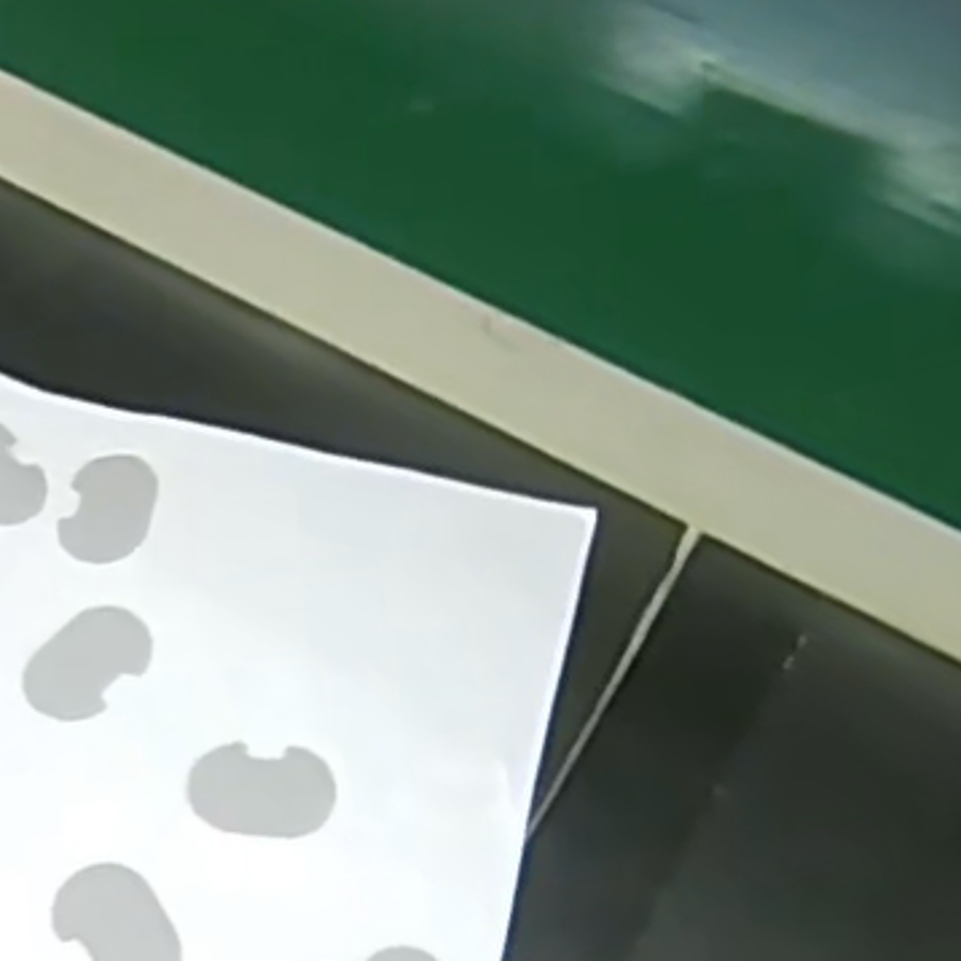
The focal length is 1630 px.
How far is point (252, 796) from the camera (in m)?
0.33
